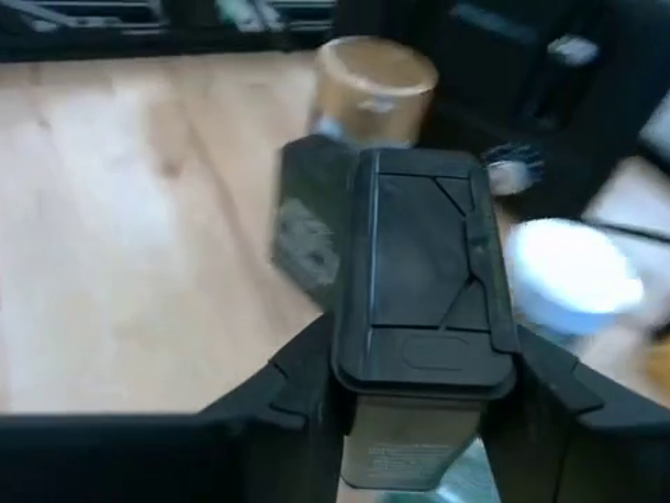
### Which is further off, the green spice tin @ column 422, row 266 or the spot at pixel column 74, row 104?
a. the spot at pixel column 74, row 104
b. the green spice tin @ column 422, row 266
a

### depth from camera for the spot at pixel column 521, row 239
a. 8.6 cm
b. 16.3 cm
b

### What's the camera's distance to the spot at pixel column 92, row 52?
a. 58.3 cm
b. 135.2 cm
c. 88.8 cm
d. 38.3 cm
d

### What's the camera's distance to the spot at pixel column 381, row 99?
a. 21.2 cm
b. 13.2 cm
a

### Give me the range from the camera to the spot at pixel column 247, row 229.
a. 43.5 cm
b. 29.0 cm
b

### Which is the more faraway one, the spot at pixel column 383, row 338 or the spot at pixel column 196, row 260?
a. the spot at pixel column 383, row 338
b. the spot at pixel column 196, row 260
b

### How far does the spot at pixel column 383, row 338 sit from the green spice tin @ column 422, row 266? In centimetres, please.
1.7 cm

